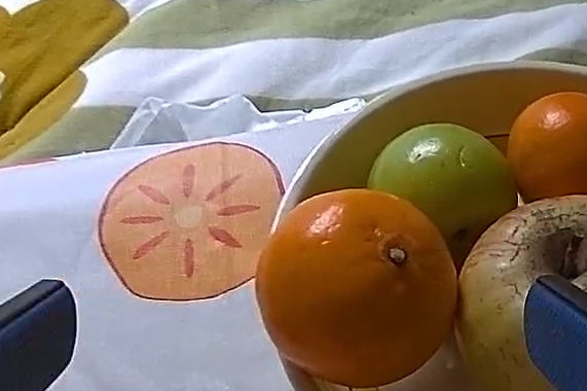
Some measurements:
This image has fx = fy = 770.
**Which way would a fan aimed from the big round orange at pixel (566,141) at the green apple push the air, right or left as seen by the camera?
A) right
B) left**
B) left

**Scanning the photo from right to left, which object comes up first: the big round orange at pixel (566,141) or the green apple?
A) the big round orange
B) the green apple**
A) the big round orange

